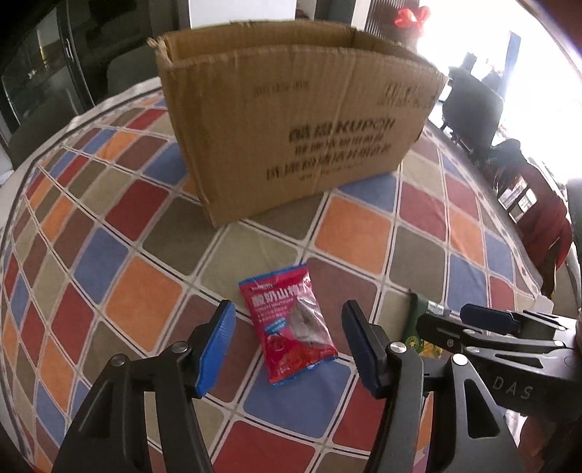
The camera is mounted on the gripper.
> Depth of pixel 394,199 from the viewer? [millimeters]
About 233 mm from the camera.
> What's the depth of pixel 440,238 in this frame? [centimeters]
The camera is 21.6 cm from pixel 440,238.
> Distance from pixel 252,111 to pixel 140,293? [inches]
6.8 in or so.
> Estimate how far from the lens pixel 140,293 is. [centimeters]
It's 16.6 cm away.
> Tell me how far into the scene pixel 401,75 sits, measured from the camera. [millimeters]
Pixel 401,75 sits about 109 mm away.
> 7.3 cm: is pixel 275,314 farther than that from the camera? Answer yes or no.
Yes.
